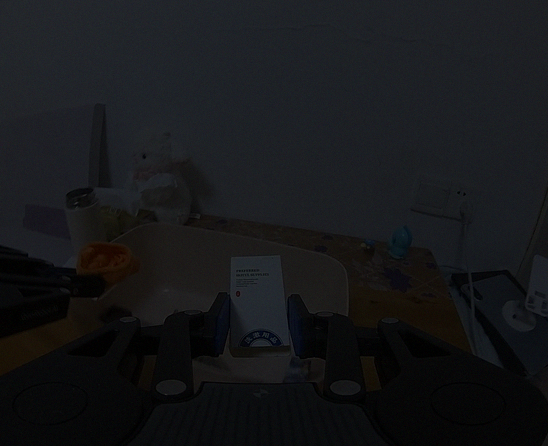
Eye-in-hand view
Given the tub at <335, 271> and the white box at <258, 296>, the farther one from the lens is the tub.
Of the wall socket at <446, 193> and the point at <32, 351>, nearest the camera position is the point at <32, 351>.
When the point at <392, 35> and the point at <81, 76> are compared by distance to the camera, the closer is the point at <392, 35>.
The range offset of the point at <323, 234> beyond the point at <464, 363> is 613 mm.
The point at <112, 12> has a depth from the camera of 541 mm.
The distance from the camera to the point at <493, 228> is 593 mm.
